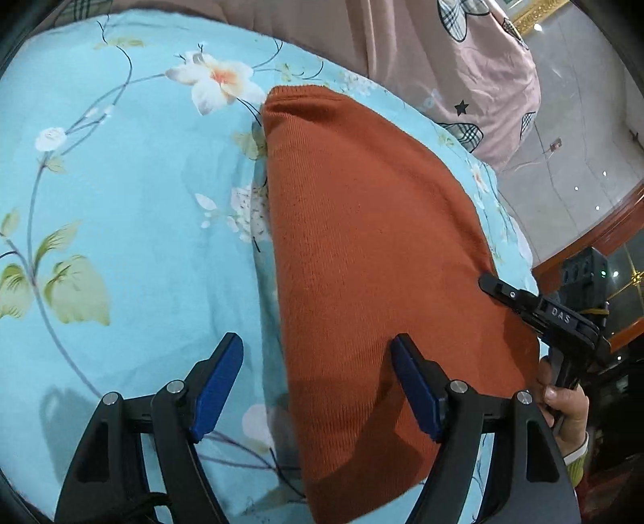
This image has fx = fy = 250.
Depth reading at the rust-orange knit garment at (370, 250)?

Estimated at 136 mm.

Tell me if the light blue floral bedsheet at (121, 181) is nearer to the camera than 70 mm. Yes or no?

no

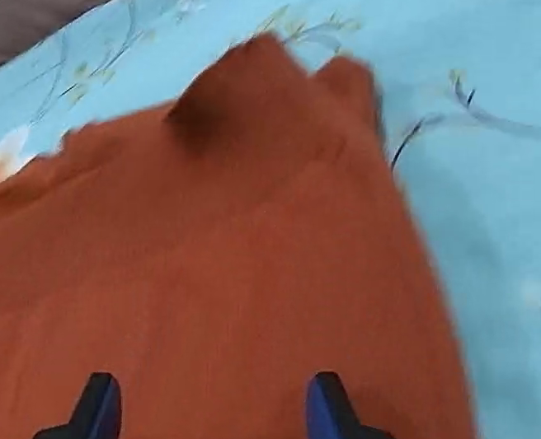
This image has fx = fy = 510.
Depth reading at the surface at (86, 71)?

Estimated at 374 mm.

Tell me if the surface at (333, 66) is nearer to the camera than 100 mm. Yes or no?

no

